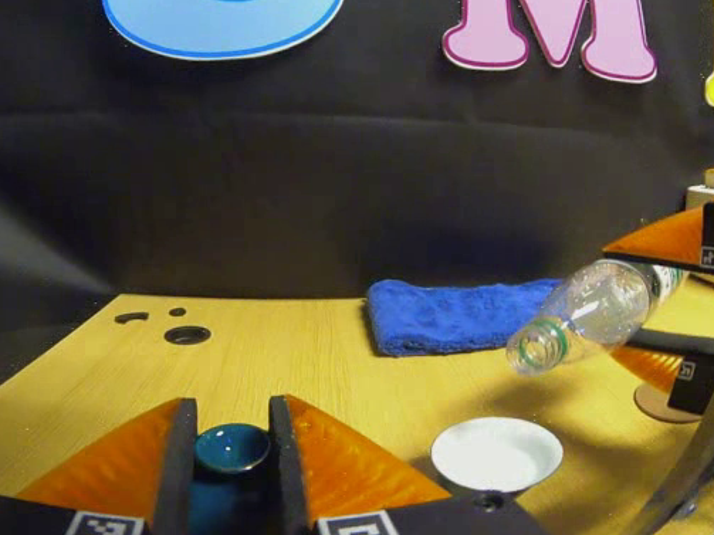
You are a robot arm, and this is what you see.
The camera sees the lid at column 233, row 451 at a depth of 126 mm.
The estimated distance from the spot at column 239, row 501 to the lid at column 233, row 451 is 20 mm.
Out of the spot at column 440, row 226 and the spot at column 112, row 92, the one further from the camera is the spot at column 440, row 226.
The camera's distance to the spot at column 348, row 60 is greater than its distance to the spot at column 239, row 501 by 367 mm.
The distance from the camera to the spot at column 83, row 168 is 493 mm.
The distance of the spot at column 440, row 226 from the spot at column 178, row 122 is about 369 mm.
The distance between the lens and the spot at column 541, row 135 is 556 mm.
